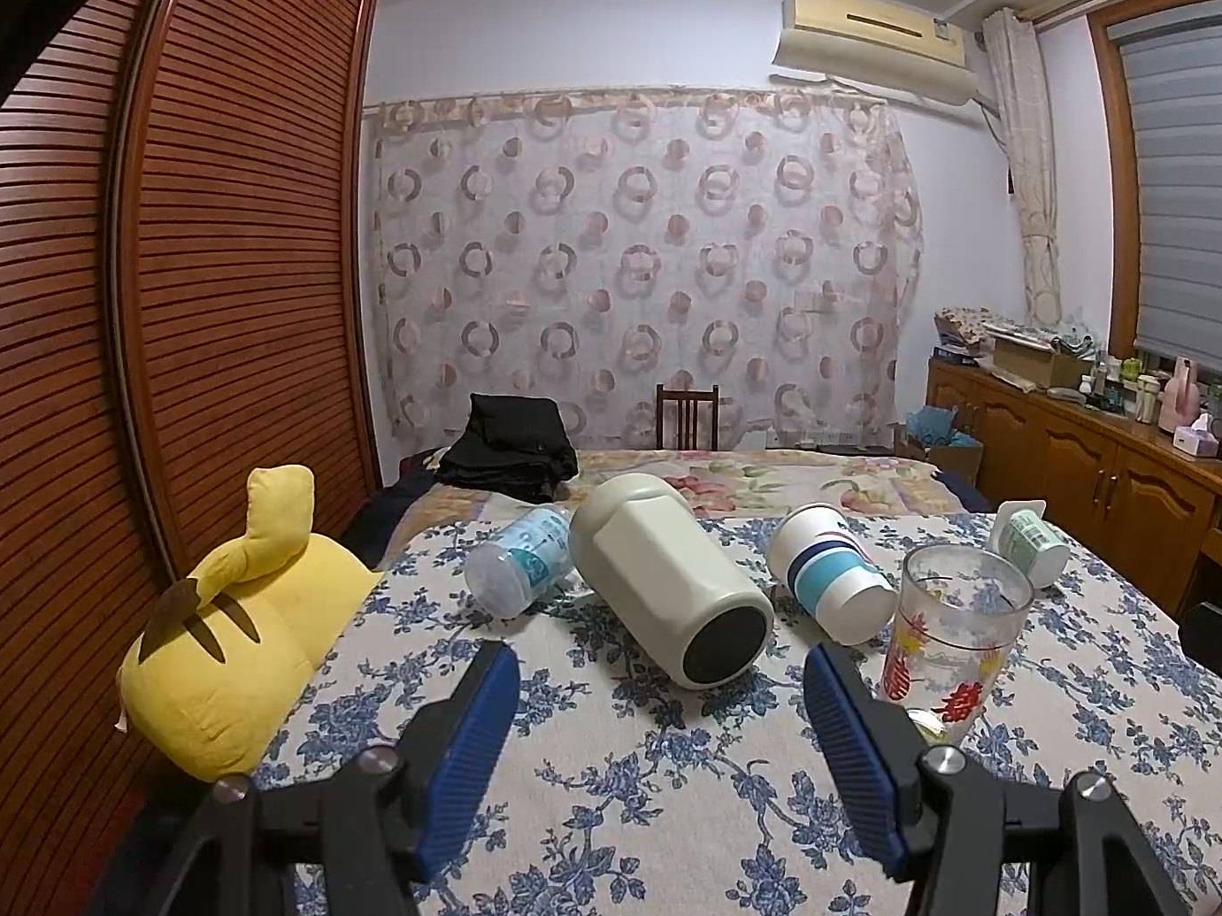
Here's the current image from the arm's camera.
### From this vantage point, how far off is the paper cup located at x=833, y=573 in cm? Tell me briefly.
It's roughly 33 cm from the lens.

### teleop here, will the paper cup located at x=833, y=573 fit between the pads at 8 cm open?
yes

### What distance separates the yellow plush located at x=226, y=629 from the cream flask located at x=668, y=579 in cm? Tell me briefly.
roughly 51 cm

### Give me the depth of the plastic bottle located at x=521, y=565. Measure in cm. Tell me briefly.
It's 34 cm away.

